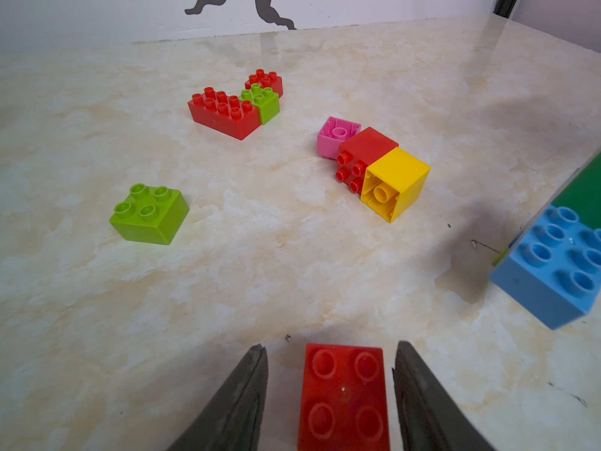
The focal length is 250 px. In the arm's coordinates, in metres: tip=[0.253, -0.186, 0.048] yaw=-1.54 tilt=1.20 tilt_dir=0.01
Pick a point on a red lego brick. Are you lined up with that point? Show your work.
Red lego brick: at (342, 414)
Spot straight below the gripper: (327, 358)
Gap right in the image ≈ 0.005 m
Gap up in the image ≈ -0.016 m
Image right, in the arm's axes = (cos(yaw), sin(yaw)) = (cos(-1.54), sin(-1.54)) = (0.031, -1.000)
Image up, in the arm's axes = (-sin(yaw), cos(yaw)) = (1.000, 0.031)
Move = gap right × image right + gap up × image up = 0.005 × (0.031, -1.000) + (-0.016) × (1.000, 0.031) = (-0.016, -0.005) m
New position = tip + move = (0.253, -0.186) + (-0.016, -0.005) = (0.237, -0.191) m
Distance to move = √((-0.016)² + (-0.005)²) = 0.017 m
Lined up (within 0.02 m)? 0.017 < 0.02, so yes
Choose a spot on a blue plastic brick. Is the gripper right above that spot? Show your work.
Blue plastic brick: at (553, 270)
Spot straight below the gripper: (327, 358)
Gap right in the image ≈ 0.095 m
Gap up in the image ≈ 0.029 m
Image right, in the arm's axes = (cos(yaw), sin(yaw)) = (cos(-1.54), sin(-1.54)) = (0.031, -1.000)
Image up, in the arm's axes = (-sin(yaw), cos(yaw)) = (1.000, 0.031)
Move = gap right × image right + gap up × image up = 0.095 × (0.031, -1.000) + 0.029 × (1.000, 0.031) = (0.032, -0.094) m
New position = tip + move = (0.253, -0.186) + (0.032, -0.094) = (0.285, -0.280) m
Distance to move = √(0.032² + (-0.094)²) = 0.099 m
Lined up (within 0.02 m)? 0.099 ≥ 0.02, so no
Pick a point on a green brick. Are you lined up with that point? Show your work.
Green brick: at (147, 218)
Spot straight below the gripper: (327, 358)
Gap right in the image ≈ -0.110 m
Gap up in the image ≈ 0.077 m
Image right, in the arm's axes = (cos(yaw), sin(yaw)) = (cos(-1.54), sin(-1.54)) = (0.031, -1.000)
Image up, in the arm's axes = (-sin(yaw), cos(yaw)) = (1.000, 0.031)
Move = gap right × image right + gap up × image up = -0.110 × (0.031, -1.000) + 0.077 × (1.000, 0.031) = (0.074, 0.112) m
New position = tip + move = (0.253, -0.186) + (0.074, 0.112) = (0.327, -0.074) m
Distance to move = √(0.074² + 0.112²) = 0.134 m
Lined up (within 0.02 m)? 0.134 ≥ 0.02, so no
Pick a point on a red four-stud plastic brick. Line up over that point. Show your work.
Red four-stud plastic brick: at (367, 146)
Spot straight below the gripper: (327, 358)
Gap right in the image ≈ 0.033 m
Gap up in the image ≈ 0.144 m
Image right, in the arm's axes = (cos(yaw), sin(yaw)) = (cos(-1.54), sin(-1.54)) = (0.031, -1.000)
Image up, in the arm's axes = (-sin(yaw), cos(yaw)) = (1.000, 0.031)
Move = gap right × image right + gap up × image up = 0.033 × (0.031, -1.000) + 0.144 × (1.000, 0.031) = (0.145, -0.029) m
New position = tip + move = (0.253, -0.186) + (0.145, -0.029) = (0.398, -0.215) m
Distance to move = √(0.145² + (-0.029)²) = 0.148 m
Lined up before moving (within 0.02 m)? 0.148 ≥ 0.02, so no
